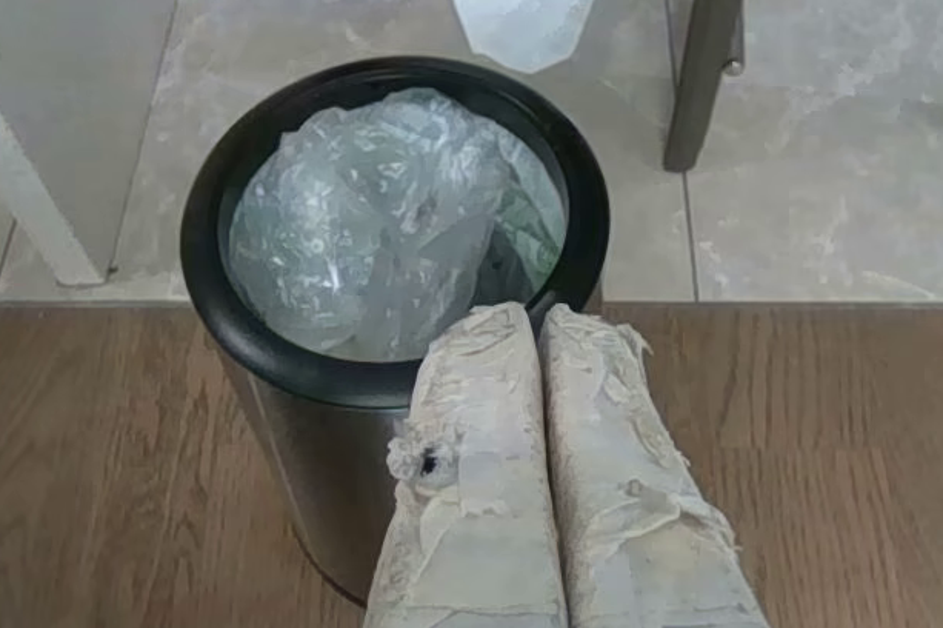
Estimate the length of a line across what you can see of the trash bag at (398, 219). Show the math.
Real span ≈ 17.1 cm
Edge pixels: (246, 300), (530, 149)
Apparent span = √((530 − 246)² + (300 − 149)²) = 322 px
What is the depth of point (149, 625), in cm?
73.3
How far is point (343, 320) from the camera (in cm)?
47.9
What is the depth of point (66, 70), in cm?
79.4
